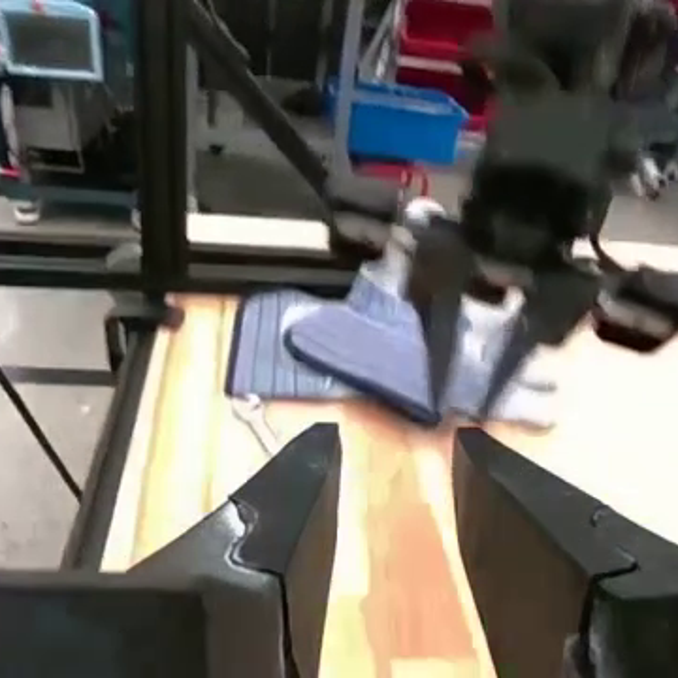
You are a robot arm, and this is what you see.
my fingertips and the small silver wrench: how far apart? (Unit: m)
0.326 meters
